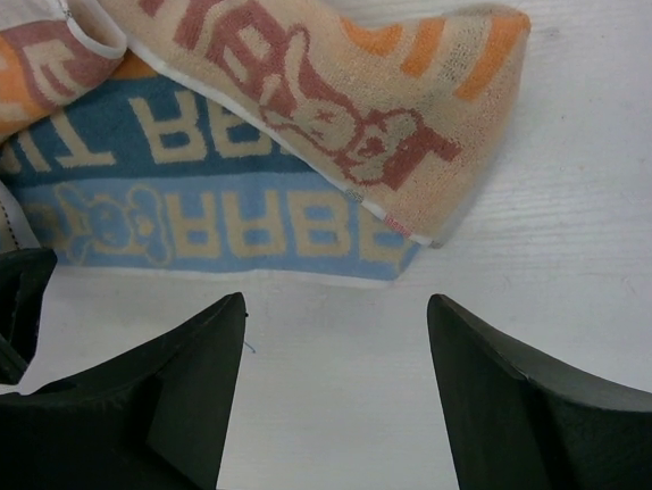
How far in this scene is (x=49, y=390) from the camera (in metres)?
0.075

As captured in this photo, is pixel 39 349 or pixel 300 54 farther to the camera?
pixel 39 349

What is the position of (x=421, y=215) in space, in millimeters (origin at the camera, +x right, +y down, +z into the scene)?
(51, -16, 235)

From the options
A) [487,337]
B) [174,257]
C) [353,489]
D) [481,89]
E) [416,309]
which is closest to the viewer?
[487,337]

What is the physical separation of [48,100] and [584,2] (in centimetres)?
26.6

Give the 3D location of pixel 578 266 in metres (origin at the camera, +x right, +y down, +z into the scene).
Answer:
(0.137, 0.012, 0.236)

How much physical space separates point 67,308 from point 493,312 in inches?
11.50

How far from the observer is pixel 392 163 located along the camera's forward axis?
0.728ft

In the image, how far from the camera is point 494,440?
0.282 ft

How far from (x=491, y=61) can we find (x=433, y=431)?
8.90 inches

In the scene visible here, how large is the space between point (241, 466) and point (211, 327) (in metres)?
0.273

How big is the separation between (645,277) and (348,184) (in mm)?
166

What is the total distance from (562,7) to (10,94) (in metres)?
0.278

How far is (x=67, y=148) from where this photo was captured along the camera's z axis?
0.267m

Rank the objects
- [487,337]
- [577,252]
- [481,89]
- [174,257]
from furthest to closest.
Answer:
[174,257] → [577,252] → [481,89] → [487,337]

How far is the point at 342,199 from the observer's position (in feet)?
0.832

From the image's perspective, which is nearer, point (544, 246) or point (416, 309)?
point (544, 246)

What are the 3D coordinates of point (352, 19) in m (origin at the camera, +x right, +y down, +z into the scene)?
(0.013, -0.112, 0.224)

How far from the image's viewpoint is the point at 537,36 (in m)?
0.208

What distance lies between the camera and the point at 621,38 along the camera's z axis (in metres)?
0.200

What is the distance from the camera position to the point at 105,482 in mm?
65

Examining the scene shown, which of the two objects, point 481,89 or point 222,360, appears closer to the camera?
point 222,360

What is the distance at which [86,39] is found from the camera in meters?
0.208
